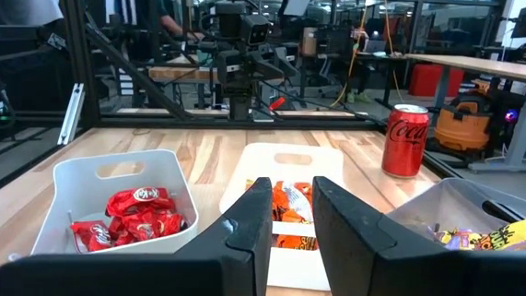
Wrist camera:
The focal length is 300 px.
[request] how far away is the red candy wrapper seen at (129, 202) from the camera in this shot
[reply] 13.6 in or so.
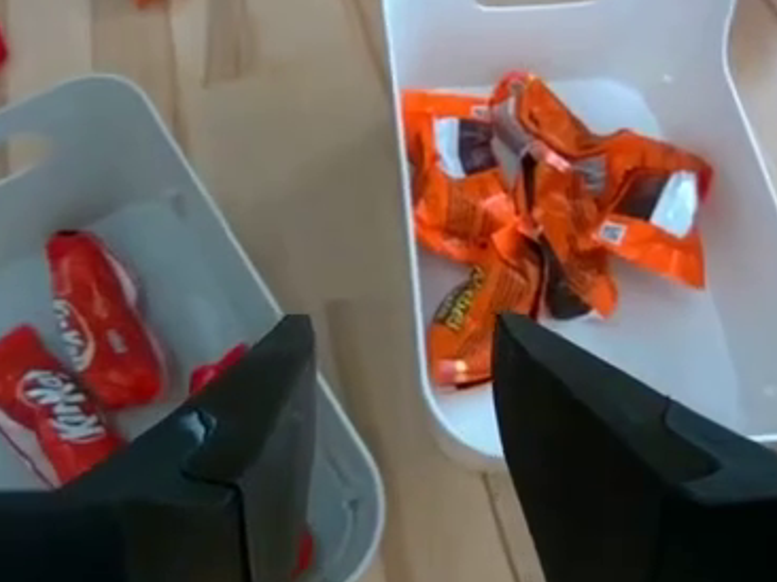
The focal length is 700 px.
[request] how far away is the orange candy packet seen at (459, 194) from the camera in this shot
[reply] 11.0 in or so.
